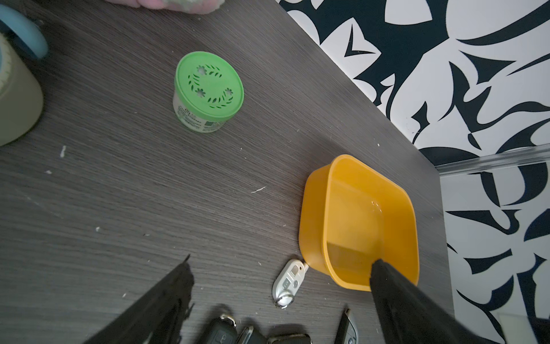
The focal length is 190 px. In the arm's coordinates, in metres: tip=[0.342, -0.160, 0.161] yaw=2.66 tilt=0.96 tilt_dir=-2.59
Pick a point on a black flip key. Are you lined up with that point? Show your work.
Black flip key: at (218, 325)
Going straight down, the gripper lands at: (200, 252)
Error right in the picture: about 0.021 m
Error up in the picture: about -0.062 m
Picture right, in the arm's axes = (cos(yaw), sin(yaw)) = (cos(2.66), sin(2.66)) = (-0.886, 0.463)
Picture up, in the arm's axes = (-sin(yaw), cos(yaw)) = (-0.463, -0.886)
Move = error right * picture right + error up * picture up = 0.021 * (-0.886, 0.463) + (-0.062) * (-0.463, -0.886) = (0.010, 0.065) m
New position = tip + move = (0.342, -0.160) + (0.010, 0.065) = (0.352, -0.095) m
Length of the move = sqrt(0.010^2 + 0.065^2) = 0.066 m
Lined up (within 0.02 m)? 0.066 >= 0.02, so no
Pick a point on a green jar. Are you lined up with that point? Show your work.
Green jar: at (209, 92)
Going straight down, the gripper lands at: (200, 252)
Error right in the picture: about -0.022 m (measured in the arm's xy plane; from this camera angle, the point appears right of the landing spot)
Error up in the picture: about 0.146 m
Picture right, in the arm's axes = (cos(yaw), sin(yaw)) = (cos(2.66), sin(2.66)) = (-0.886, 0.463)
Picture up, in the arm's axes = (-sin(yaw), cos(yaw)) = (-0.463, -0.886)
Move = error right * picture right + error up * picture up = -0.022 * (-0.886, 0.463) + 0.146 * (-0.463, -0.886) = (-0.048, -0.140) m
New position = tip + move = (0.342, -0.160) + (-0.048, -0.140) = (0.294, -0.300) m
Length of the move = sqrt((-0.048)^2 + (-0.140)^2) = 0.148 m
Lined up (within 0.02 m)? 0.148 >= 0.02, so no
